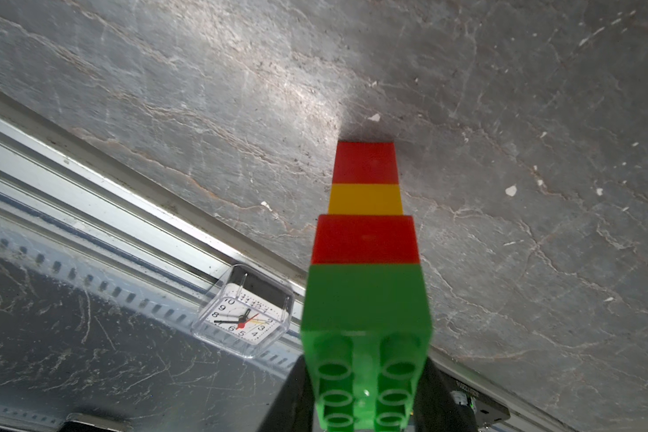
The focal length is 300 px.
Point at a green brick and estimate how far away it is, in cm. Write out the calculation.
Location: (366, 327)
Edges: (305, 353), (426, 353)
Apparent span = 426 - 305 = 121 px
Real span ≈ 3.1 cm
Distance from the camera = focal length · real span / apparent span = 300 · 3.1 / 121 = 7.7 cm
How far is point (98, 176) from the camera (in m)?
0.182
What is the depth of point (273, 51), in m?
0.140
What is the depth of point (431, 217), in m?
0.200
